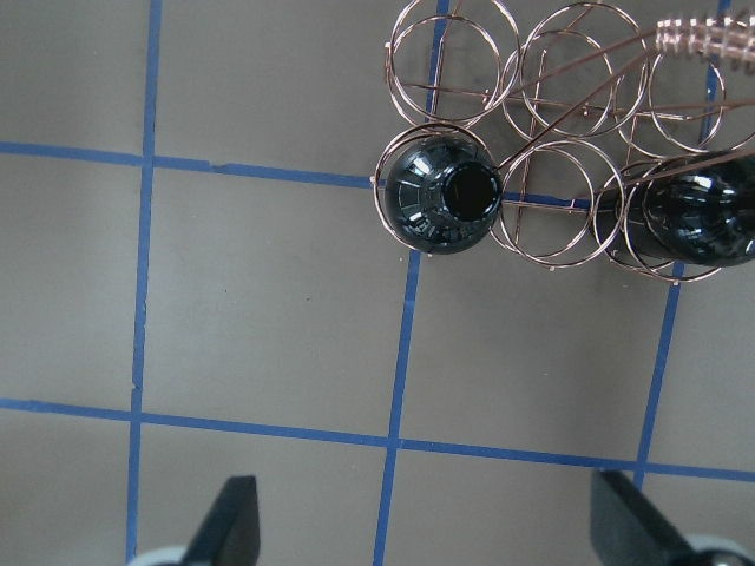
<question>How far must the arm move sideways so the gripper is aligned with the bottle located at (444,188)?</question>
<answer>Right: 1.5 cm.</answer>
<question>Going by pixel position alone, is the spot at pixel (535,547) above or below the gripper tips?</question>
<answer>Below.</answer>
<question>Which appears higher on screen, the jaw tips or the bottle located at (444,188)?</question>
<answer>The bottle located at (444,188).</answer>
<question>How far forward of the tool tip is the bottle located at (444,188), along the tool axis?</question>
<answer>8.2 cm.</answer>
